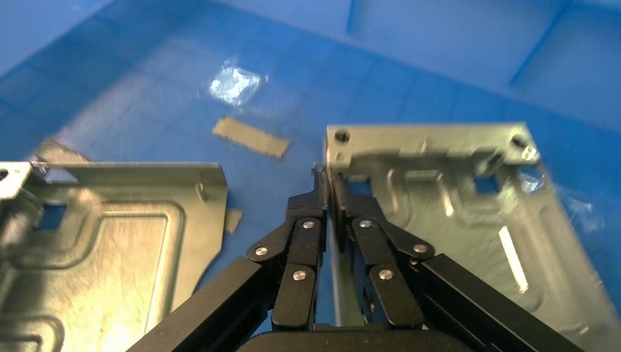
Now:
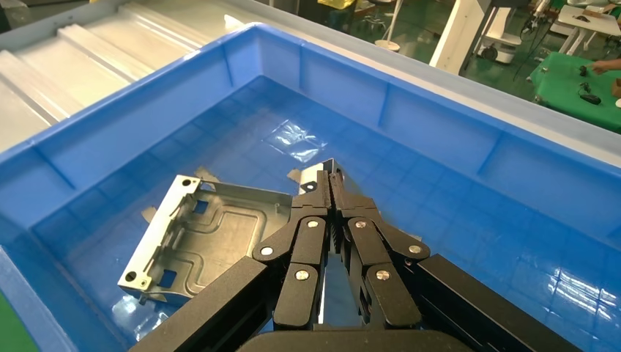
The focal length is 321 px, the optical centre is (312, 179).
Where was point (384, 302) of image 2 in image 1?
on the gripper
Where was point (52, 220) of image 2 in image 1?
out of view
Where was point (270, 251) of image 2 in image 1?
on the gripper
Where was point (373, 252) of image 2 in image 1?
on the gripper
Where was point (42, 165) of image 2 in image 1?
out of view
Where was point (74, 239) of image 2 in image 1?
out of view
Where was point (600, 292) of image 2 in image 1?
out of view
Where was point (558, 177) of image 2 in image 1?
out of view
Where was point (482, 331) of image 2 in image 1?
on the gripper
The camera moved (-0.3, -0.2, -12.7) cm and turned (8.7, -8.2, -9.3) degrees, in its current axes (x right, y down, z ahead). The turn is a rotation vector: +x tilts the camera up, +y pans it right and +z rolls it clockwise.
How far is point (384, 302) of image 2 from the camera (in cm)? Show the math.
Same point in image 1: it moves with the camera, so can't triangulate
Depth ≈ 7.7 cm
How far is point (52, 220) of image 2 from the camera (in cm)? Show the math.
Same point in image 1: out of view, so can't triangulate
Depth ≈ 27.3 cm
